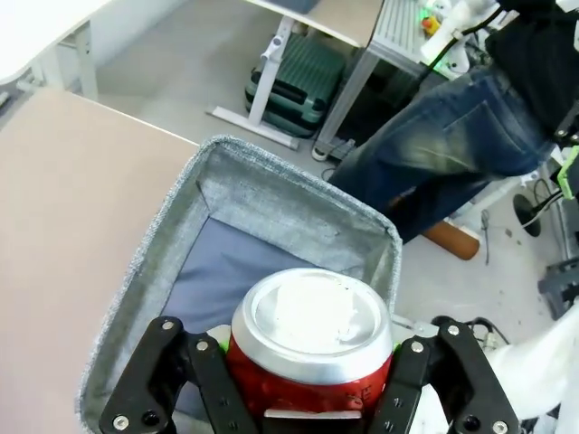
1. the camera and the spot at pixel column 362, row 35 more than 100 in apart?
no
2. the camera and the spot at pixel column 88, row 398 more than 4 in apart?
yes
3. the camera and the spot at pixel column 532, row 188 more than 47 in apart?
yes
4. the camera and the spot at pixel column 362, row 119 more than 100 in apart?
no
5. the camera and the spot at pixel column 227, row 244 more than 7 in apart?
yes
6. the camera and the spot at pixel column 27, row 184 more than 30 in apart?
no
